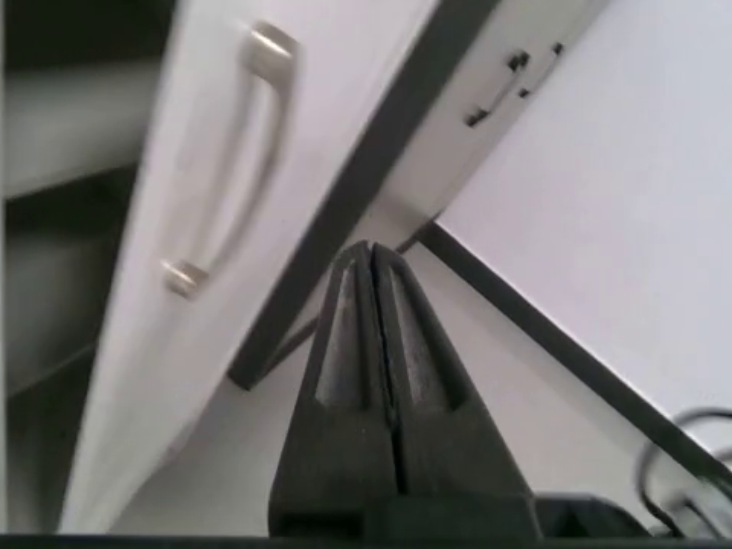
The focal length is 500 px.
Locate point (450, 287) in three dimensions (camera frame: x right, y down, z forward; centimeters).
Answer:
(23.1, 3.7, 140.4)

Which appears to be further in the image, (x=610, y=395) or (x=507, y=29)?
(x=610, y=395)

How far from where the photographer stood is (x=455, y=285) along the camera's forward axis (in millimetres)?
1420

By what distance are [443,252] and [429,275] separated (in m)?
0.10

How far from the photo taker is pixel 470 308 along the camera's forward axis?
1391 millimetres

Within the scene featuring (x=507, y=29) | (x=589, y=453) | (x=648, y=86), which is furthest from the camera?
(x=589, y=453)

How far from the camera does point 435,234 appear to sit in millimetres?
1420

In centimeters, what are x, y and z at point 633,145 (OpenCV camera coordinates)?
(57.1, -27.6, 110.4)

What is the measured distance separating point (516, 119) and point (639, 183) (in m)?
0.30

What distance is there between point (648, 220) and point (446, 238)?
1.593ft

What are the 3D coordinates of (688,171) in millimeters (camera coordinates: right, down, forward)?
(670, -215, 1079)

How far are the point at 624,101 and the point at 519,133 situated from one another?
22.1cm

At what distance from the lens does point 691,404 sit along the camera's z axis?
1303mm

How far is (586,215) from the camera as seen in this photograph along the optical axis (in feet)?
3.99

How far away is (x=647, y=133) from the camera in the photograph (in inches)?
42.62

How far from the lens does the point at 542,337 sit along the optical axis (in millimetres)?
1410

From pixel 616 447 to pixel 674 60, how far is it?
929 millimetres

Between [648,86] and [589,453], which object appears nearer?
[648,86]

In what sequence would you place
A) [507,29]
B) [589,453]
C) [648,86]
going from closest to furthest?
[507,29] → [648,86] → [589,453]

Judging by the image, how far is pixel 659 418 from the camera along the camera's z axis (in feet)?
4.45

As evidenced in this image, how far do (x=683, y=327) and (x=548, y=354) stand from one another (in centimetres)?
33.6

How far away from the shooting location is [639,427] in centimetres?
139.6

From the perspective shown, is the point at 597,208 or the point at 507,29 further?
the point at 597,208
